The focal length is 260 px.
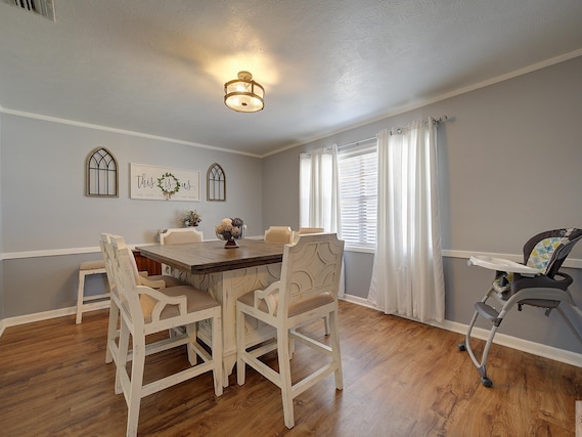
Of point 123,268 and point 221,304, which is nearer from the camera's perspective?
point 123,268

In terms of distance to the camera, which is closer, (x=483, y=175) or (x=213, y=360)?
(x=213, y=360)

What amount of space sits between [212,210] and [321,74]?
2.93 metres

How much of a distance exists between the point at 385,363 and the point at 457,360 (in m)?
0.60

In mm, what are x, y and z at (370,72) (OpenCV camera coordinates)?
(682, -1251, 2237)

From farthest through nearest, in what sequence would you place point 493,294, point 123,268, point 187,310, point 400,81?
1. point 400,81
2. point 493,294
3. point 187,310
4. point 123,268

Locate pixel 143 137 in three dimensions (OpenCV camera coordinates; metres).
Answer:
(-2.12, -1.16, 3.73)

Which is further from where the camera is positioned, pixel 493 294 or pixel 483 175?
pixel 483 175

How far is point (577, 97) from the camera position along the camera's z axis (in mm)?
2031

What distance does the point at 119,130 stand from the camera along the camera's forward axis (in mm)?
3516

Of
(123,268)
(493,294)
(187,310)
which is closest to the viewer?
(123,268)

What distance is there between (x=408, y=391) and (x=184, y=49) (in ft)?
9.42

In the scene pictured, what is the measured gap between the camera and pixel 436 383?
183cm

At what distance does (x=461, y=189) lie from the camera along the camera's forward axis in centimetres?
259

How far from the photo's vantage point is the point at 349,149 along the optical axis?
3.60 metres

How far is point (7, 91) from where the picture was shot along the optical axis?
8.08ft

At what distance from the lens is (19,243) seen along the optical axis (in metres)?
2.93

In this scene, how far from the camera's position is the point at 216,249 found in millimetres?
2210

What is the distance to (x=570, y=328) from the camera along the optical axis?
185 cm

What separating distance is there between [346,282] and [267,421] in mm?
2352

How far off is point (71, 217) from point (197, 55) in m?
2.69

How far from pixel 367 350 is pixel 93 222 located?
11.8ft

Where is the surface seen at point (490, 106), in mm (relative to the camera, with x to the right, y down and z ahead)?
(1841, -1027, 2422)
